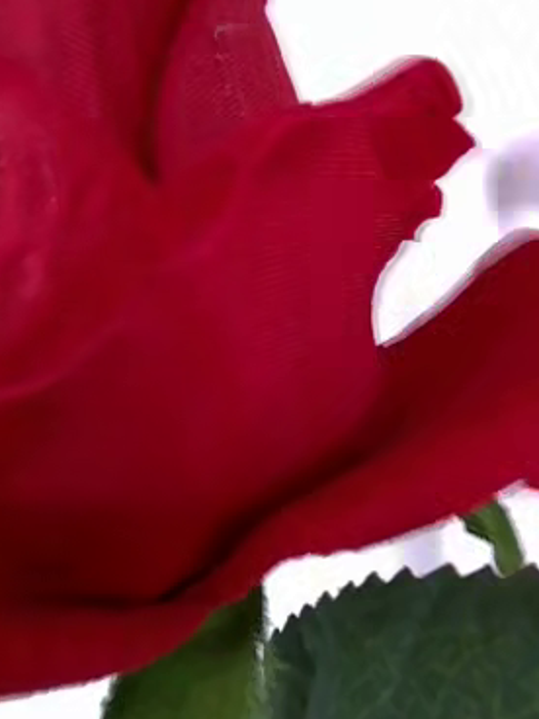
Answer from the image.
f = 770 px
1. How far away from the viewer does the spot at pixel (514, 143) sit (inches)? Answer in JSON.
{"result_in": 10.9}
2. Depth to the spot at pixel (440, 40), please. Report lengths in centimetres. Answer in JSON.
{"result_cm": 27.2}
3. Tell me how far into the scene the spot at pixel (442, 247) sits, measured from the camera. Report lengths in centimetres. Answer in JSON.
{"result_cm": 28.4}
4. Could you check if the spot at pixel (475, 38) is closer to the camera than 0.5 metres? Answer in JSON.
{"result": true}
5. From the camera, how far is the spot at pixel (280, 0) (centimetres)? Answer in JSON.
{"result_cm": 27.2}
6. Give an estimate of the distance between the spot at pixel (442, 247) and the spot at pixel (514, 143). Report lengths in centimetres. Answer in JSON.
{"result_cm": 4.4}
